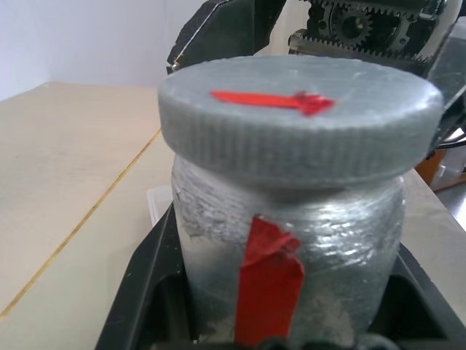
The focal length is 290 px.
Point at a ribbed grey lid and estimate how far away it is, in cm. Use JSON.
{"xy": [376, 134], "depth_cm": 5.0}
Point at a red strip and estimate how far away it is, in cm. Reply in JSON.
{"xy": [271, 259], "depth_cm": 5.5}
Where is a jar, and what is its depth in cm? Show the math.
Location: (336, 216)
Endpoints: (174, 197), (403, 201)
Apparent size = √((403 − 174)² + (201 − 197)²) = 229 px
True size ≈ 4.8 cm
Distance = focal length × true size ÷ apparent size = 290 × 4.8 ÷ 229 = 6.1 cm
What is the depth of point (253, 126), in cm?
5.0
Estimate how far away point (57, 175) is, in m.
0.338
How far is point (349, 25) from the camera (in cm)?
10.9
